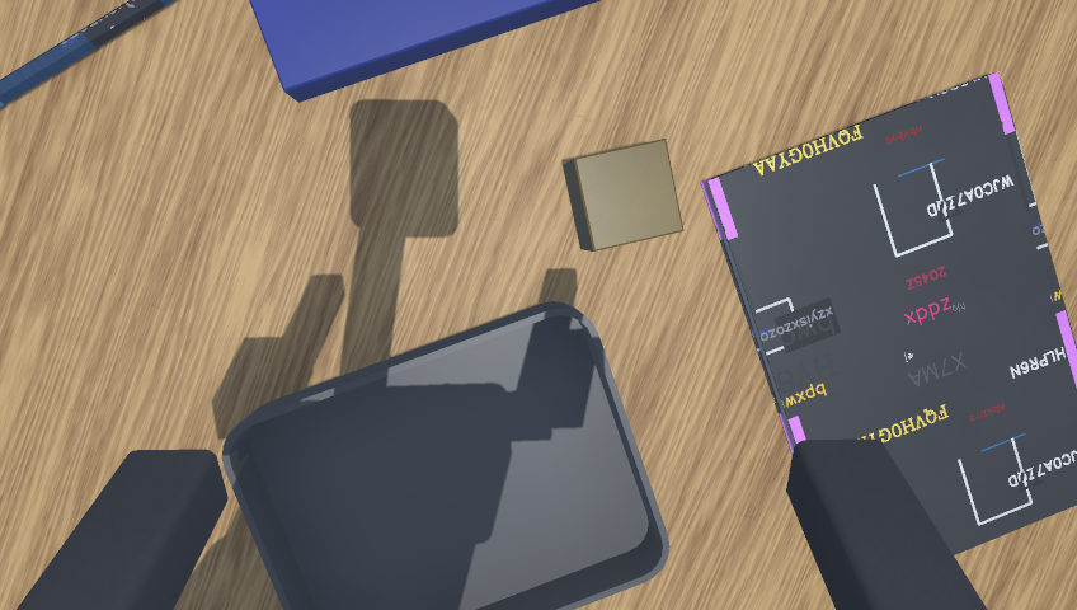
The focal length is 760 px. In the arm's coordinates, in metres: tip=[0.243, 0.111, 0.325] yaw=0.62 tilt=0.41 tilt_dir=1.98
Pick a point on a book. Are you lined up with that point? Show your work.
Book: pixel (915, 305)
Going straight down, the gripper lands at: (479, 294)
Offset right in the image ≈ 0.213 m
Offset up in the image ≈ -0.008 m
Image right, in the arm's axes = (cos(yaw), sin(yaw)) = (cos(0.62), sin(0.62)) = (0.814, 0.581)
Image up, in the arm's axes = (-sin(yaw), cos(yaw)) = (-0.581, 0.814)
Move = offset right · image right + offset up · image up = 0.213 · (0.814, 0.581) + (-0.008) · (-0.581, 0.814) = (0.178, 0.117) m
New position = tip + move = (0.243, 0.111) + (0.178, 0.117) = (0.421, 0.228) m
Length of the move = √(0.178² + 0.117²) = 0.213 m
Lined up (within 0.02 m)? 0.213 ≥ 0.02, so no
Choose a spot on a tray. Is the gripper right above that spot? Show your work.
Tray: pixel (454, 477)
Going straight down, the gripper lands at: (479, 294)
Offset right in the image ≈ -0.015 m
Offset up in the image ≈ -0.088 m
Image right, in the arm's axes = (cos(yaw), sin(yaw)) = (cos(0.62), sin(0.62)) = (0.814, 0.581)
Image up, in the arm's axes = (-sin(yaw), cos(yaw)) = (-0.581, 0.814)
Move = offset right · image right + offset up · image up = -0.015 · (0.814, 0.581) + (-0.088) · (-0.581, 0.814) = (0.039, -0.080) m
New position = tip + move = (0.243, 0.111) + (0.039, -0.080) = (0.282, 0.031) m
Length of the move = √(0.039² + (-0.080)²) = 0.089 m
Lined up (within 0.02 m)? 0.089 ≥ 0.02, so no
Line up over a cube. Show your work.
Cube: pixel (622, 196)
Going straight down, the gripper lands at: (479, 294)
Offset right in the image ≈ 0.061 m
Offset up in the image ≈ 0.045 m
Image right, in the arm's axes = (cos(yaw), sin(yaw)) = (cos(0.62), sin(0.62)) = (0.814, 0.581)
Image up, in the arm's axes = (-sin(yaw), cos(yaw)) = (-0.581, 0.814)
Move = offset right · image right + offset up · image up = 0.061 · (0.814, 0.581) + 0.045 · (-0.581, 0.814) = (0.024, 0.072) m
New position = tip + move = (0.243, 0.111) + (0.024, 0.072) = (0.267, 0.183) m
Length of the move = √(0.024² + 0.072²) = 0.076 m
Already lined up (within 0.02 m)? 0.076 ≥ 0.02, so no
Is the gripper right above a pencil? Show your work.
Pencil: pixel (76, 47)
Going straight down, the gripper lands at: (479, 294)
Offset right in the image ≈ -0.171 m
Offset up in the image ≈ 0.113 m
Image right, in the arm's axes = (cos(yaw), sin(yaw)) = (cos(0.62), sin(0.62)) = (0.814, 0.581)
Image up, in the arm's axes = (-sin(yaw), cos(yaw)) = (-0.581, 0.814)
Move = offset right · image right + offset up · image up = -0.171 · (0.814, 0.581) + 0.113 · (-0.581, 0.814) = (-0.205, -0.007) m
New position = tip + move = (0.243, 0.111) + (-0.205, -0.007) = (0.038, 0.104) m
Length of the move = √((-0.205)² + (-0.007)²) = 0.205 m
Lined up (within 0.02 m)? 0.205 ≥ 0.02, so no
